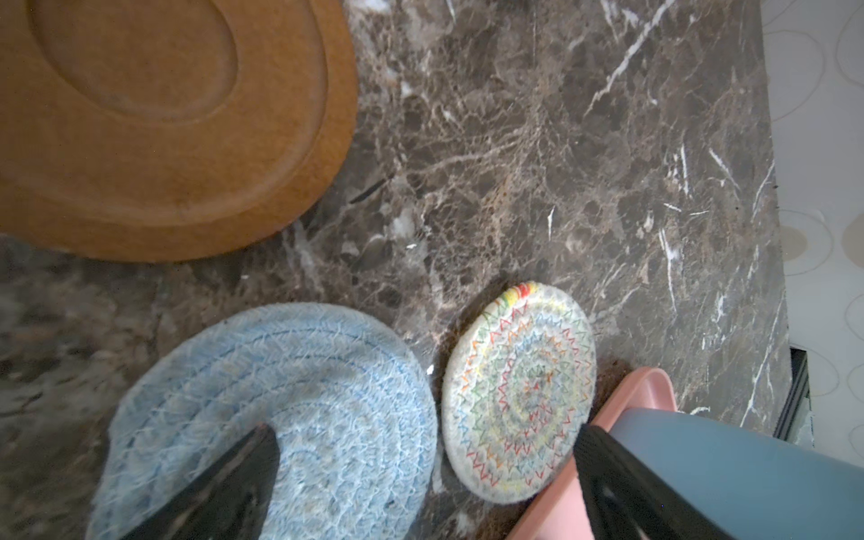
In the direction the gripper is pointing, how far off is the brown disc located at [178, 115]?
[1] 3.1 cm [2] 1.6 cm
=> 1
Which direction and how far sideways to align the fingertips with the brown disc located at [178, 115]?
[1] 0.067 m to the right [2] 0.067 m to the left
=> 2
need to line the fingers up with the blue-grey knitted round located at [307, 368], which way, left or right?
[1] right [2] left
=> 2
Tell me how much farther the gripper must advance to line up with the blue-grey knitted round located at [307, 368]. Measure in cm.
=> 1.6 cm.
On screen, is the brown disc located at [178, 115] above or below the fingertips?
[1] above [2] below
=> 1
